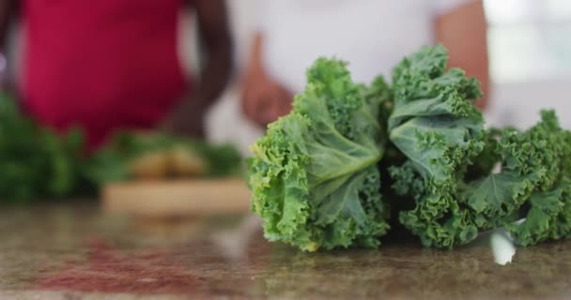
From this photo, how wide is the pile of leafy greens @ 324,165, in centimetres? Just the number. 11.9
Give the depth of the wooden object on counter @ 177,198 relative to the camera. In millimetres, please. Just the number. 2003
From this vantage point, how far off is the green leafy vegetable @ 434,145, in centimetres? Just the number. 95.1
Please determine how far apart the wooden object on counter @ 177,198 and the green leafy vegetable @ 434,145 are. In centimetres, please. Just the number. 110.8
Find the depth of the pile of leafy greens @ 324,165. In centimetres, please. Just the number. 97.4
